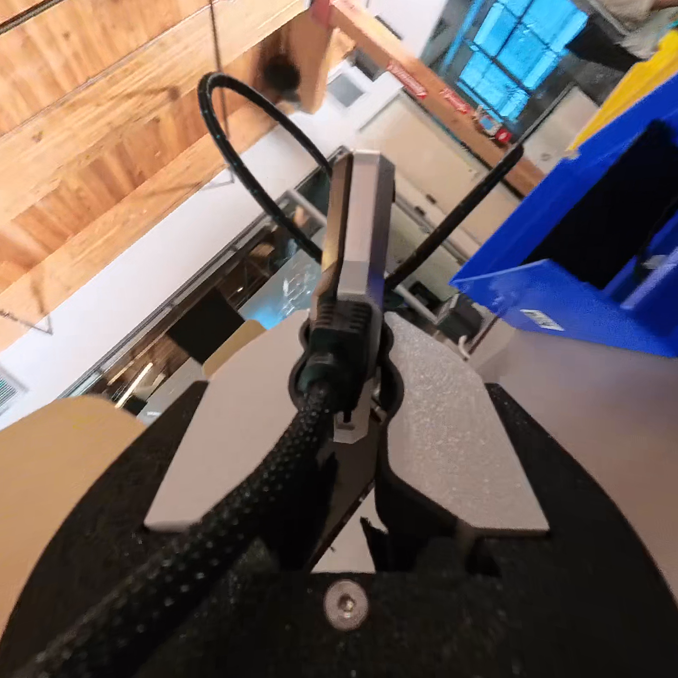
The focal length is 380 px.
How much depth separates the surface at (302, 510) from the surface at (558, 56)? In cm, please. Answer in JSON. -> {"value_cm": 439.3}
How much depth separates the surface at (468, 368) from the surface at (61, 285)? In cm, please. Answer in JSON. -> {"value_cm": 351.3}
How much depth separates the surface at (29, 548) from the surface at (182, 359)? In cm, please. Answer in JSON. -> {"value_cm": 381.7}
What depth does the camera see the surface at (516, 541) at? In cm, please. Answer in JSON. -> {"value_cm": 6.0}
